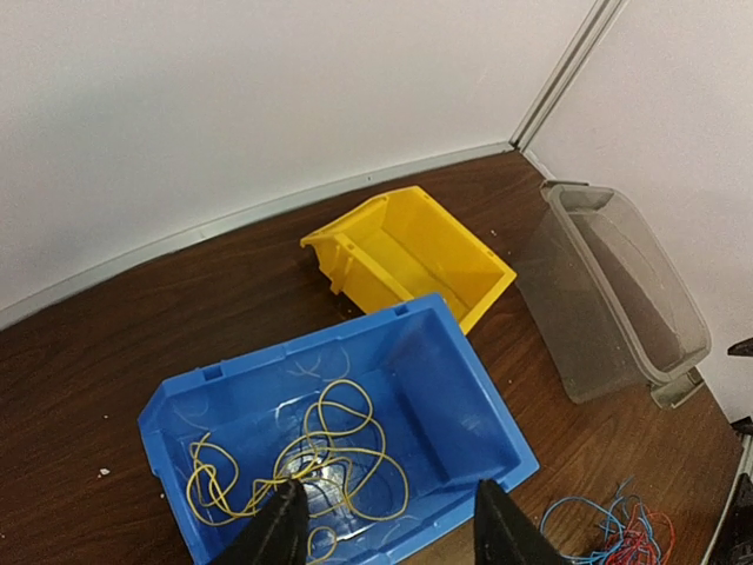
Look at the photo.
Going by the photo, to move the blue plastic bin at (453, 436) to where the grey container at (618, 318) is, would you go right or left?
Right.
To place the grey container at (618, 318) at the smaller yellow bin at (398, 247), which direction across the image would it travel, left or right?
Left.
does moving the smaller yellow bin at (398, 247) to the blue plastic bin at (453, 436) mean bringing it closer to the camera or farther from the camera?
Closer.
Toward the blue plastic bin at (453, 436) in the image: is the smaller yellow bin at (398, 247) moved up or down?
Down.
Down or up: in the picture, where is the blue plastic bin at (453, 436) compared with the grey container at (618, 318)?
Down.
